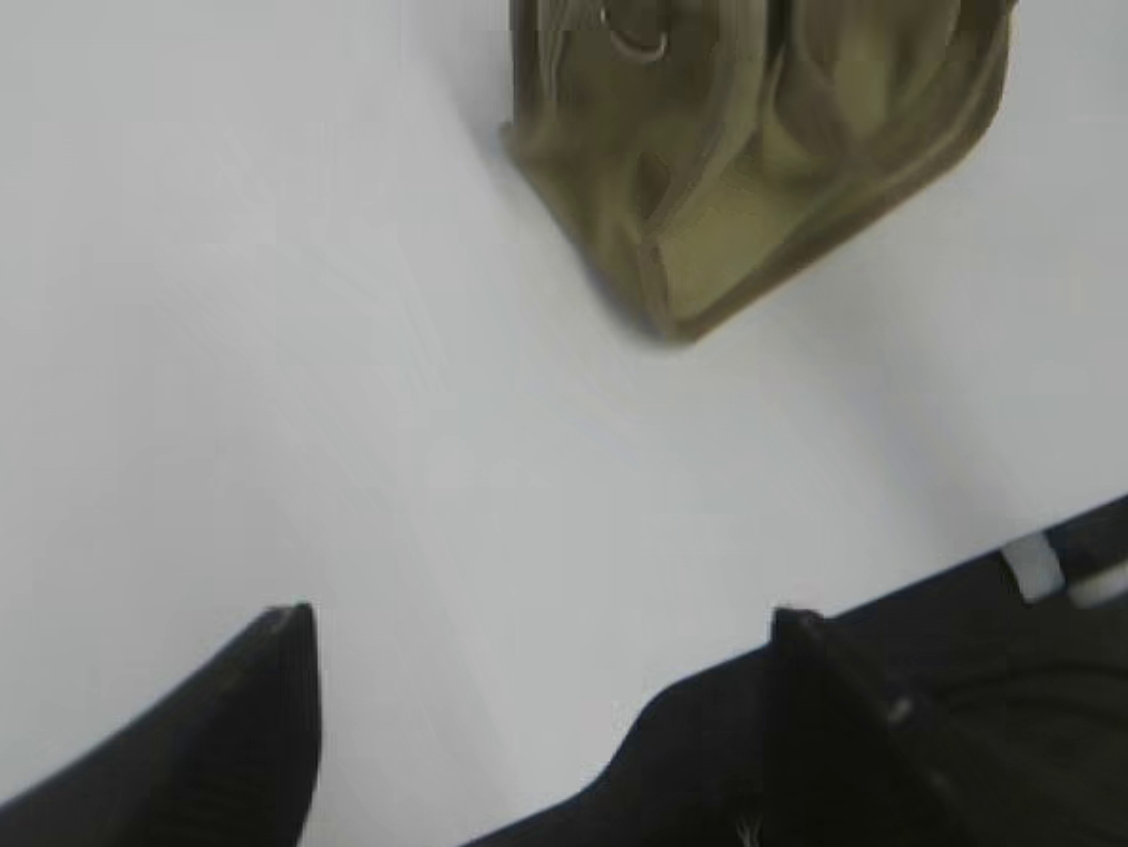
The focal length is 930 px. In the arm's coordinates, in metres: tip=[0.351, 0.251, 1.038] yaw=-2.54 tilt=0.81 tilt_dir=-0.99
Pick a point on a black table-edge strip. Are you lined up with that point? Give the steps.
Black table-edge strip: at (948, 594)
Where the gripper would land if lowered straight down: (515, 803)
Error right in the picture ≈ 0.197 m
Error up in the picture ≈ 0.092 m
Picture right, in the arm's axes = (cos(yaw), sin(yaw)) = (cos(-2.54), sin(-2.54)) = (-0.824, -0.566)
Picture up, in the arm's axes = (-sin(yaw), cos(yaw)) = (0.566, -0.824)
Move = error right * picture right + error up * picture up = 0.197 * (-0.824, -0.566) + 0.092 * (0.566, -0.824) = (-0.110, -0.187) m
New position = tip + move = (0.351, 0.251) + (-0.110, -0.187) = (0.241, 0.064) m
Distance to move = sqrt((-0.110)^2 + (-0.187)^2) = 0.217 m
Lined up (within 0.02 m)? 0.217 >= 0.02, so no
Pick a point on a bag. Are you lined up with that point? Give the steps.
Bag: at (767, 153)
Where the gripper would land if lowered straight down: (515, 803)
Error right in the picture ≈ 0.115 m
Error up in the picture ≈ 0.280 m
Picture right, in the arm's axes = (cos(yaw), sin(yaw)) = (cos(-2.54), sin(-2.54)) = (-0.824, -0.566)
Picture up, in the arm's axes = (-sin(yaw), cos(yaw)) = (0.566, -0.824)
Move = error right * picture right + error up * picture up = 0.115 * (-0.824, -0.566) + 0.280 * (0.566, -0.824) = (0.064, -0.296) m
New position = tip + move = (0.351, 0.251) + (0.064, -0.296) = (0.415, -0.045) m
Distance to move = sqrt(0.064^2 + (-0.296)^2) = 0.303 m
Lined up (within 0.02 m)? 0.303 >= 0.02, so no
